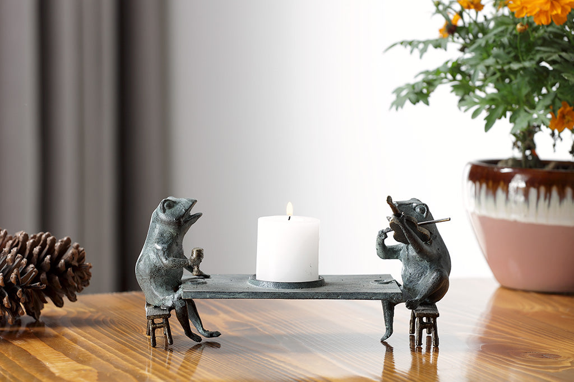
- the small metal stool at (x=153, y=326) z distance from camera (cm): 116.7
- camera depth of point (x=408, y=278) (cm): 119.3
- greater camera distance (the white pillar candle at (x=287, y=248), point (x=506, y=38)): point (x=506, y=38)
